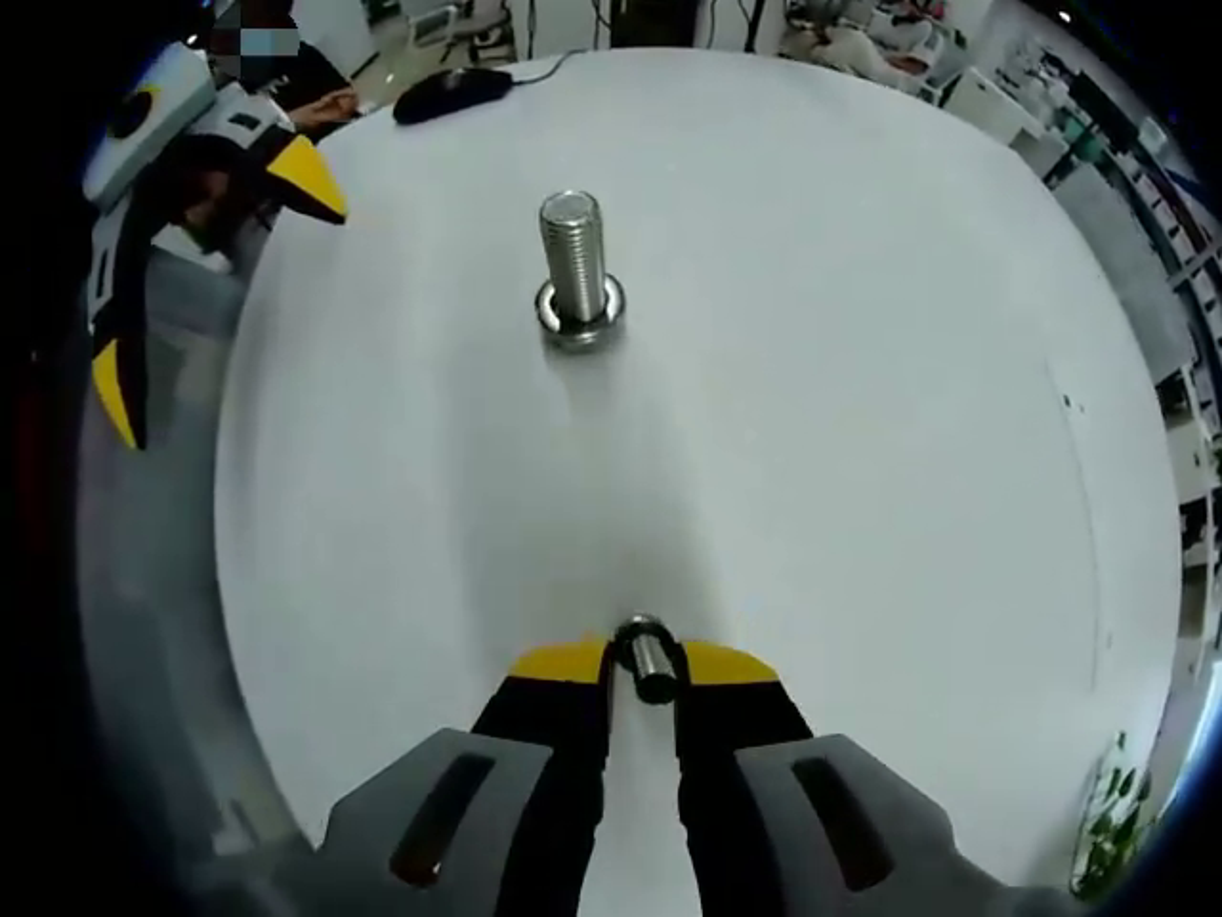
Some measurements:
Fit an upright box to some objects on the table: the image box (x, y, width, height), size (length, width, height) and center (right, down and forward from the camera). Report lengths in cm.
large metal bolt: [535, 191, 89, 161]; [3.4, 2.7, 6.6]; [-1.4, -5.9, 13.3] cm

